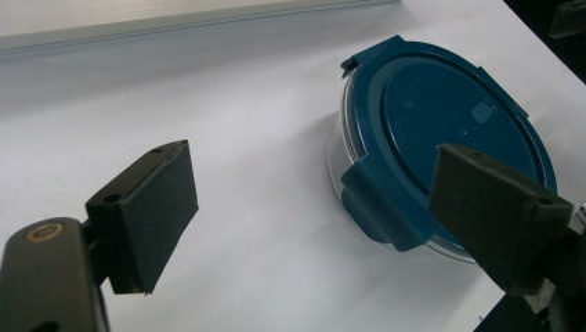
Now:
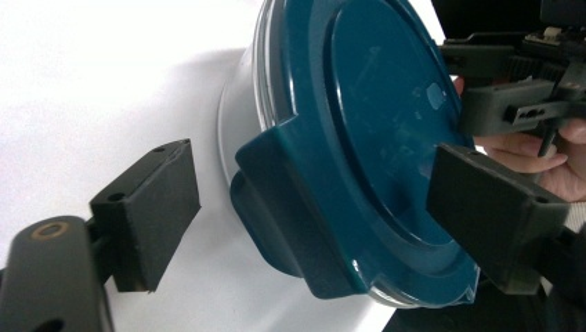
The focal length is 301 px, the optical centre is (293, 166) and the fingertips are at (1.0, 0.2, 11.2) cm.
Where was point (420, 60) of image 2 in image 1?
[465, 89]
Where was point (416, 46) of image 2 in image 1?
[461, 82]
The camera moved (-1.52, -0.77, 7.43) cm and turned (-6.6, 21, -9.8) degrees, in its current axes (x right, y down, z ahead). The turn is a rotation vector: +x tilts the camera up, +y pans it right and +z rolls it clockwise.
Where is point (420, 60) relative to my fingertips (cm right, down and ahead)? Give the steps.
In image 1: (465, 89)
Lens distortion: small
With the camera's turn undone = (465, 89) rotated by (6.6, -21, 9.8) degrees = (354, 82)
Shift in x = 354 - 420 = -66 px
Pixels from centre = 354 - 293 = 61 px
Depth = (focal length × move right - pixels from centre × move ahead) / shift = (301 × (-1.52) - 61 × 7.43) / (-66) = (-457.52 - 453.23) / (-66) = -910.75 / (-66) = 13.8 cm
Right of the camera = (x - centre x) × depth / focal length = (420 - 293) × 13.8 / 301 = 5.8 cm
Down from the camera = (y - centre y) × depth / focal length = (60 - 166) × 13.8 / 301 = -4.9 cm
Offset = (right, down, depth) - fingertips = (5.8, -4.9, 13.8) - (1.0, 0.2, 11.2) = (4.8, -5.1, 2.6) cm
Between the fingers? no
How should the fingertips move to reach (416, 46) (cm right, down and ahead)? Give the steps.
In image 1: (461, 82)
Lens distortion: small
With the camera's turn undone = (461, 82) rotated by (6.6, -21, 9.8) degrees = (353, 75)
Shift in x = 353 - 416 = -63 px
Pixels from centre = 353 - 293 = 60 px
Depth = (focal length × move right - pixels from centre × move ahead) / shift = (301 × (-1.52) - 60 × 7.43) / (-63) = (-457.52 - 445.8) / (-63) = -903.32 / (-63) = 14.3 cm
Right of the camera = (x - centre x) × depth / focal length = (416 - 293) × 14.3 / 301 = 5.8 cm
Down from the camera = (y - centre y) × depth / focal length = (46 - 166) × 14.3 / 301 = -5.7 cm
Offset = (right, down, depth) - fingertips = (5.8, -5.7, 14.3) - (1.0, 0.2, 11.2) = (4.8, -5.9, 3.1) cm
Between the fingers? no
